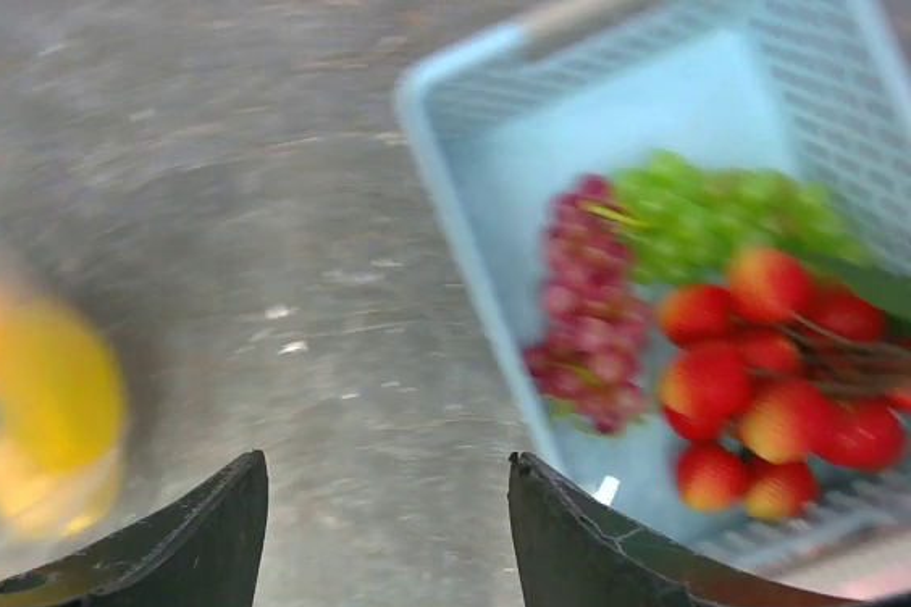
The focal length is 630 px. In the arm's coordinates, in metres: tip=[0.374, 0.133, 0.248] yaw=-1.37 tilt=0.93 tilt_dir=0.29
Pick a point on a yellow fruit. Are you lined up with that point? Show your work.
Yellow fruit: pixel (58, 375)
Where the gripper would land if lowered straight down: (435, 430)
Error right in the image ≈ -0.184 m
Error up in the image ≈ 0.030 m
Image right, in the arm's axes = (cos(yaw), sin(yaw)) = (cos(-1.37), sin(-1.37)) = (0.199, -0.980)
Image up, in the arm's axes = (-sin(yaw), cos(yaw)) = (0.980, 0.199)
Move = error right * image right + error up * image up = -0.184 * (0.199, -0.980) + 0.030 * (0.980, 0.199) = (-0.007, 0.186) m
Goal = tip + move = (0.374, 0.133) + (-0.007, 0.186) = (0.367, 0.319) m
Distance to move = sqrt((-0.007)^2 + 0.186^2) = 0.186 m
Lined up (within 0.02 m)? 0.186 >= 0.02, so no
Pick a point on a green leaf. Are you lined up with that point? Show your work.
Green leaf: pixel (884, 289)
Where the gripper would land if lowered straight down: (435, 430)
Error right in the image ≈ 0.205 m
Error up in the image ≈ 0.065 m
Image right, in the arm's axes = (cos(yaw), sin(yaw)) = (cos(-1.37), sin(-1.37)) = (0.199, -0.980)
Image up, in the arm's axes = (-sin(yaw), cos(yaw)) = (0.980, 0.199)
Move = error right * image right + error up * image up = 0.205 * (0.199, -0.980) + 0.065 * (0.980, 0.199) = (0.104, -0.188) m
Goal = tip + move = (0.374, 0.133) + (0.104, -0.188) = (0.478, -0.055) m
Distance to move = sqrt(0.104^2 + (-0.188)^2) = 0.215 m
Lined up (within 0.02 m)? 0.215 >= 0.02, so no
